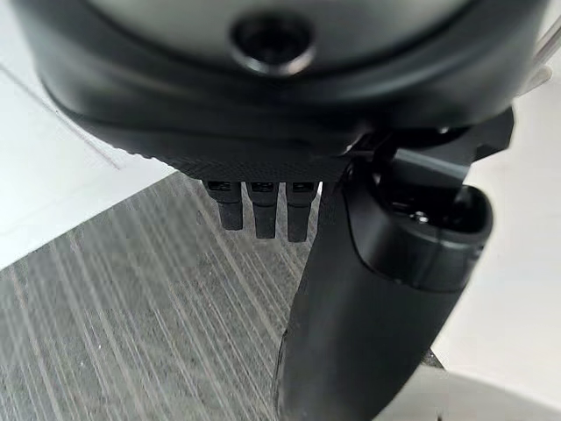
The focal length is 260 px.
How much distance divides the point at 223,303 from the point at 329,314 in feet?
1.647

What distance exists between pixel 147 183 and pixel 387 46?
66.6 cm

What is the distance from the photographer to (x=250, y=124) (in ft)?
0.181

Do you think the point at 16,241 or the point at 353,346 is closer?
the point at 353,346

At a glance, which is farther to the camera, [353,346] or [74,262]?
[74,262]

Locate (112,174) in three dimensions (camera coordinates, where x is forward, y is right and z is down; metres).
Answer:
(0.541, -0.366, -0.096)

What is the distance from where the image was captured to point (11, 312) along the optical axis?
0.519m

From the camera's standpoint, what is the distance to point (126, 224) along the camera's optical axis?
564 millimetres

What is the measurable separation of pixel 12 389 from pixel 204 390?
0.363 metres

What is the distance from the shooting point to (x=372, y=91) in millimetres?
49

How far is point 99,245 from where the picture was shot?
0.553 m

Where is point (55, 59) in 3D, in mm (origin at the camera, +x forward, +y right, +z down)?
(49, -44, -30)

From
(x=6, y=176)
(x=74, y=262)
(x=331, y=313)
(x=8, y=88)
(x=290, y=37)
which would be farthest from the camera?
(x=74, y=262)

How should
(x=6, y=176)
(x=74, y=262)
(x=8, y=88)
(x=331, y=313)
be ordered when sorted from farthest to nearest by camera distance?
(x=74, y=262) > (x=6, y=176) > (x=8, y=88) > (x=331, y=313)

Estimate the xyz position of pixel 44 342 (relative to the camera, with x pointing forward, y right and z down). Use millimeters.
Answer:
(507, -479, 234)

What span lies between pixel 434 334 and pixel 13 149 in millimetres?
584

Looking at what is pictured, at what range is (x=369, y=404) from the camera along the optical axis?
0.077 metres

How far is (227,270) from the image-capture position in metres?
0.548

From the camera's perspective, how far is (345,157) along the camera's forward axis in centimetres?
7.3

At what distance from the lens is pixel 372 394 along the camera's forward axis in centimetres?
7.5

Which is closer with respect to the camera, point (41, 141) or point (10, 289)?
point (41, 141)

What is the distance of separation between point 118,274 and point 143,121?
595mm
